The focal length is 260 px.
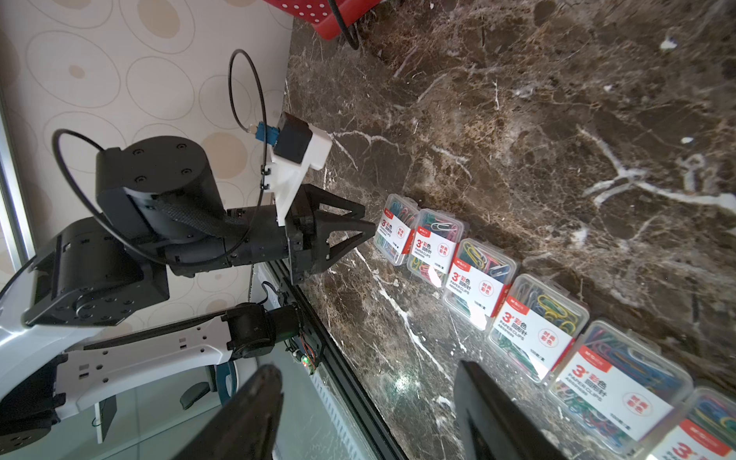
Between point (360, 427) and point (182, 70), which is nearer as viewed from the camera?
point (360, 427)

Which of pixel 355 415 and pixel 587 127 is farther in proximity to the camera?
pixel 355 415

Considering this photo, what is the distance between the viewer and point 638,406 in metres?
0.165

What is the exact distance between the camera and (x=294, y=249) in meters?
0.251

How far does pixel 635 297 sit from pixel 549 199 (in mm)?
83

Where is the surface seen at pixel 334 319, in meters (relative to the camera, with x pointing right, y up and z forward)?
(-0.061, -0.150, 0.477)

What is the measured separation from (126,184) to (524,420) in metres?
0.239

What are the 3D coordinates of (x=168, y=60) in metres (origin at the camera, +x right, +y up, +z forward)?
(-0.373, 0.294, 0.485)

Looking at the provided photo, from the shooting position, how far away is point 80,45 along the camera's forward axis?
0.416 m

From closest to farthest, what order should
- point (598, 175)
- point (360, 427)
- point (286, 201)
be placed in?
point (598, 175), point (286, 201), point (360, 427)

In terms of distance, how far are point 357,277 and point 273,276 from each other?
352 mm

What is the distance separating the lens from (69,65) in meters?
0.419

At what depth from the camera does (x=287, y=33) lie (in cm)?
57.7

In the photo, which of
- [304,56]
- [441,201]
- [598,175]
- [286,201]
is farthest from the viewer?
[304,56]

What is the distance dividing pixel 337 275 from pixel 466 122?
0.304 m

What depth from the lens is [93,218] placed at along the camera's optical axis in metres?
0.227

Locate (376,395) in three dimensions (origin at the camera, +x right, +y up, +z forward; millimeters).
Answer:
(13, -234, 401)

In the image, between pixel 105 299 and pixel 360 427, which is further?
pixel 360 427

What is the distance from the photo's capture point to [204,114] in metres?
0.558

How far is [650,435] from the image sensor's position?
0.534ft

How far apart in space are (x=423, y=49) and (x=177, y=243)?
0.313 meters

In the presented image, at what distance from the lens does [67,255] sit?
8.31 inches

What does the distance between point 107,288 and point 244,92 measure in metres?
0.503
